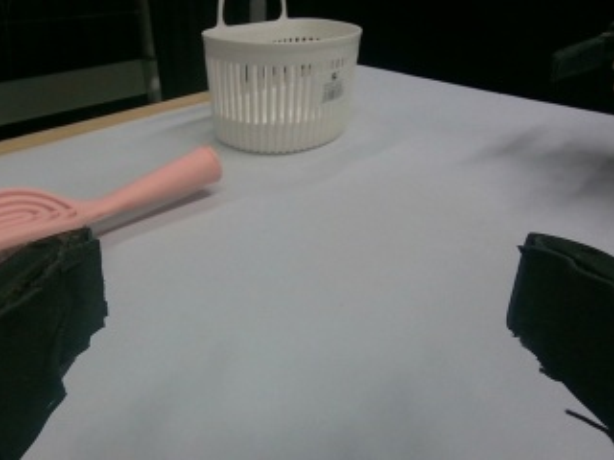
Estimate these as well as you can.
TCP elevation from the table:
4 inches
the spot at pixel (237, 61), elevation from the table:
3 inches
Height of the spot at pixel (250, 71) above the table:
3 inches
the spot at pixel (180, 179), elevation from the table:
1 inch
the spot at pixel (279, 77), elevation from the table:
3 inches
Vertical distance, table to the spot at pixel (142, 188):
1 inch
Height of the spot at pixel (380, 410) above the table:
0 inches
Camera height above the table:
7 inches
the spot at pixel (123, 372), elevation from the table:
0 inches
